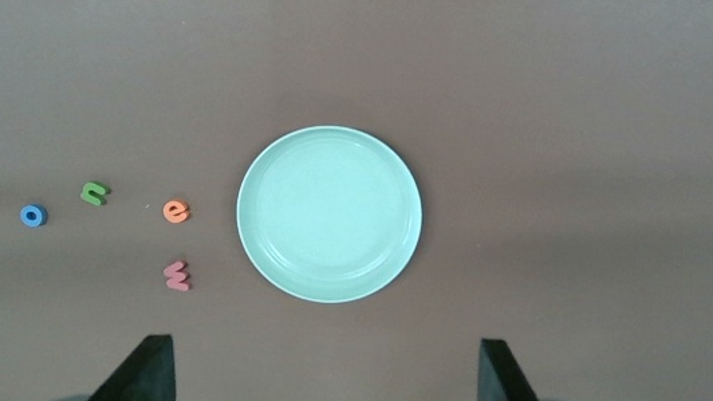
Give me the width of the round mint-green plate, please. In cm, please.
20.0 cm.
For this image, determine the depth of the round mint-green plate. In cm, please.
57.7 cm.
